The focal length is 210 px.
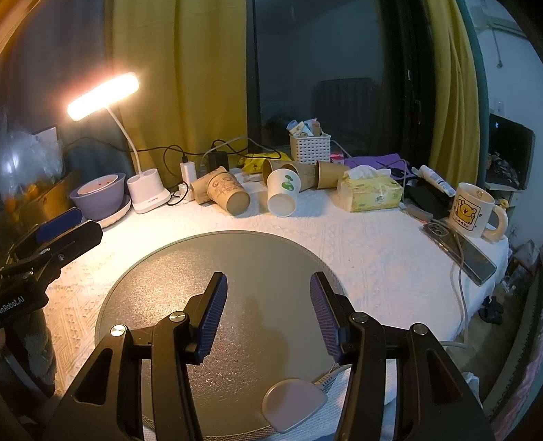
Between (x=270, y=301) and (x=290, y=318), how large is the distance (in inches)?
1.28

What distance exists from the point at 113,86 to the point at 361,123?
981 millimetres

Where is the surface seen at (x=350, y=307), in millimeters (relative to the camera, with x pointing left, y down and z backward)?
(-36, 39, -84)

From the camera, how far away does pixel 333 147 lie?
1.829ft

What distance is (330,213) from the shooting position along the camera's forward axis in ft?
1.295

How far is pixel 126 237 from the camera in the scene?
35.3 centimetres

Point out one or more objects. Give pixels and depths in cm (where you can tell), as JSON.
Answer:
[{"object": "brown printed cup", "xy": [230, 194], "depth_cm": 38.2}, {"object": "tissue pack", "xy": [371, 189], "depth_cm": 37.3}, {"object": "plate", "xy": [116, 214], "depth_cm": 38.9}, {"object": "lit desk lamp", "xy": [148, 194], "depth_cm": 47.2}, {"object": "small pink disc", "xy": [293, 403]}]

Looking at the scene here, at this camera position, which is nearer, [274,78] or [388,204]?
[388,204]

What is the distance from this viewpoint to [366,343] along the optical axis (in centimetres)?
6.0

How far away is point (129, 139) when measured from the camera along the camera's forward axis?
38.4 centimetres

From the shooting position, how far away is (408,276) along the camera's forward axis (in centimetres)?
23.8

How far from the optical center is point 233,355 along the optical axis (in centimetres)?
16.9

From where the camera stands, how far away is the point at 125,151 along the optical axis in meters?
0.422

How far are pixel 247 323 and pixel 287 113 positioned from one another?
2.179 ft

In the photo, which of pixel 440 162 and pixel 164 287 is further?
pixel 440 162

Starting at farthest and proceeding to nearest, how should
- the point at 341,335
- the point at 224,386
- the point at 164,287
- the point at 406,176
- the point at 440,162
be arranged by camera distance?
1. the point at 440,162
2. the point at 406,176
3. the point at 164,287
4. the point at 224,386
5. the point at 341,335

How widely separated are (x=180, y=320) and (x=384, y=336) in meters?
0.080

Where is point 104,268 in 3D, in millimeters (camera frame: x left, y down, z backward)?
(285, 81, -271)
